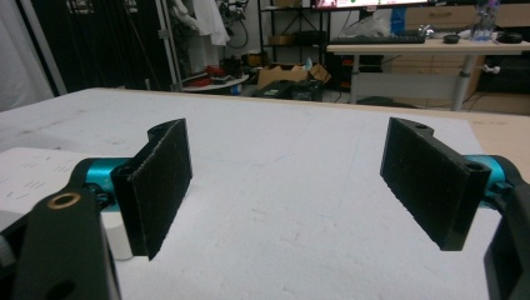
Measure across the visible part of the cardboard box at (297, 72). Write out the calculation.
True span ≈ 67.5 cm
Endpoints: (259, 77), (325, 70)
Span in the image = √((325 - 259)² + (77 - 70)²) = 66 px
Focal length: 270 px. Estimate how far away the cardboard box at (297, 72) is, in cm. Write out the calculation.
Depth = focal length × true span / span in the image = 270 × 67.5 / 66 = 276.1 cm
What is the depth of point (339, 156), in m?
0.29
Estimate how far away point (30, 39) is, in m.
1.45
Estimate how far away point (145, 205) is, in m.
0.07
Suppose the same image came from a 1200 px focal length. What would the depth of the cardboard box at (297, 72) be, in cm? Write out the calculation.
Depth = focal length × true span / span in the image = 1200 × 67.5 / 66 = 1227.3 cm
